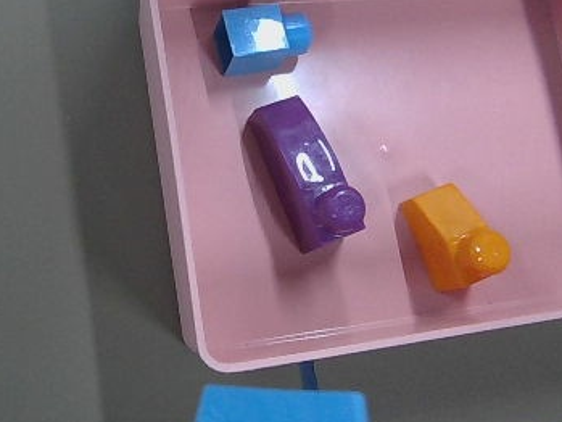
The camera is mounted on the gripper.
Is the width of the orange block at (x=464, y=252) under 8.2 cm?
(a) Yes (b) No
(a) Yes
Pick down or up: on screen, which way is the orange block at (x=464, y=252) from the box at (x=503, y=53)?
(a) up (b) down
(b) down
